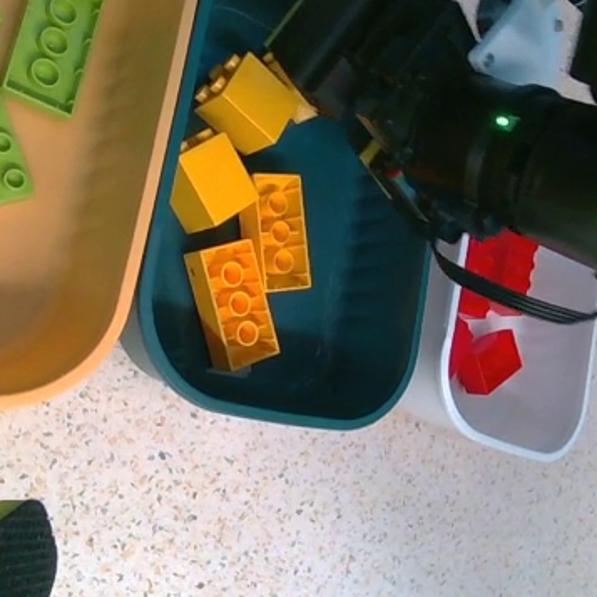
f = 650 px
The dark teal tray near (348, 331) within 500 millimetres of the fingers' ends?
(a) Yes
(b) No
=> a
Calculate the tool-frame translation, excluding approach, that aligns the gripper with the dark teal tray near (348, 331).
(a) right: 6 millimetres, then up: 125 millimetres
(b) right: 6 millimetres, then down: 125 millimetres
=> b
